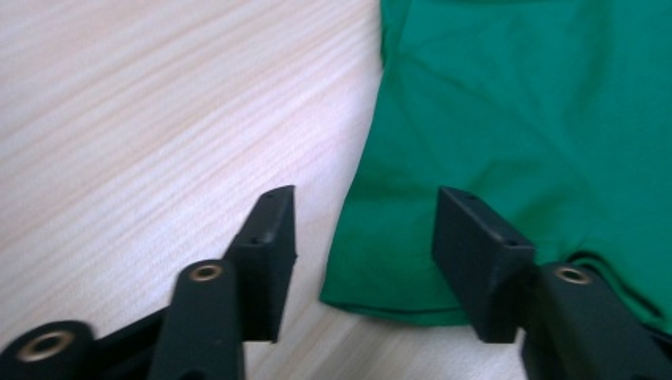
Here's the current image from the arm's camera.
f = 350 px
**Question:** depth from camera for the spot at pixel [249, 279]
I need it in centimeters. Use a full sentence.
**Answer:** The distance between the lens and the spot at pixel [249, 279] is 7.0cm.

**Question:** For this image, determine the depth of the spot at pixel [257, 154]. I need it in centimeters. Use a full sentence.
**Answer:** The distance between the camera and the spot at pixel [257, 154] comes out to 14.7cm.

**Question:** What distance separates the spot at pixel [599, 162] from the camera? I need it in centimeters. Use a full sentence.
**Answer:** Measured from the camera, the spot at pixel [599, 162] is 14.5cm away.

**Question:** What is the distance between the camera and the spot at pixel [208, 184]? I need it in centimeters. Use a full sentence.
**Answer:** The distance between the camera and the spot at pixel [208, 184] comes out to 14.0cm.

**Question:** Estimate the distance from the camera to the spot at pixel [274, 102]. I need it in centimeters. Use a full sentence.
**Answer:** The camera is separated from the spot at pixel [274, 102] by 16.0cm.

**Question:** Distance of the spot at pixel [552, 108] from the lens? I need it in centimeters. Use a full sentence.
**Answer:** In this image, the depth of the spot at pixel [552, 108] is roughly 15.7cm.

